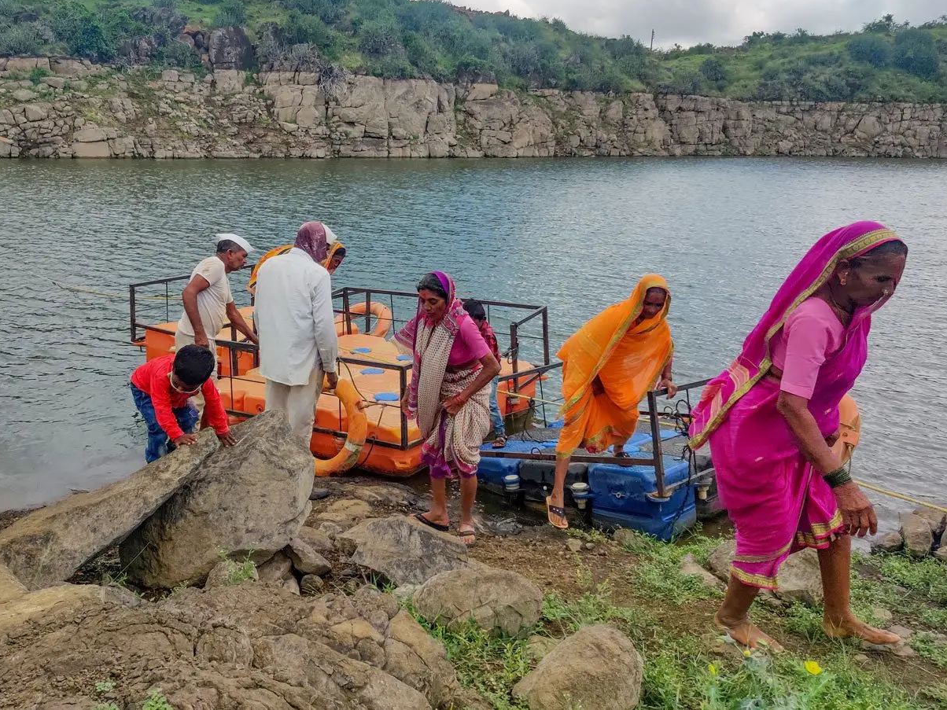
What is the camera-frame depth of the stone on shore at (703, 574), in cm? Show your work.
Edge pixels: (684, 556), (721, 590)
True span across the line of sight ≈ 35.4 cm
Span in pixels = √((721 − 684)² + (590 − 556)²) = 50 px
Focal length ≈ 750 px
Distance = focal length × true span ÷ span in pixels = 750 × 35.4 ÷ 50 = 531.0 cm
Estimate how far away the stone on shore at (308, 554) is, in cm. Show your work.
Edge pixels: (288, 543), (327, 573)
True span across the line of sight ≈ 31.1 cm
Span in pixels = √((327 − 288)² + (573 − 543)²) = 49 px
Distance = focal length × true span ÷ span in pixels = 750 × 31.1 ÷ 49 = 476.0 cm
